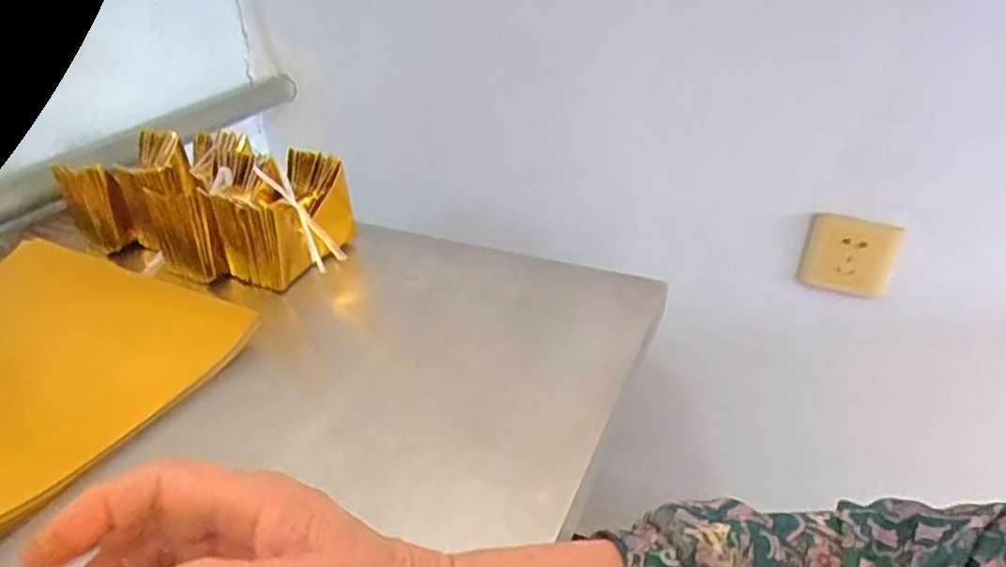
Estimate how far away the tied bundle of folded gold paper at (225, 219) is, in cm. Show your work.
Endpoints: (61, 191), (354, 221)
Real size ≈ 25.6 cm
Size in pixels = √((354 − 61)² + (221 − 191)²) = 295 px
Focal length ≈ 720 px
Distance = focal length × real size ÷ size in pixels = 720 × 25.6 ÷ 295 = 62.5 cm
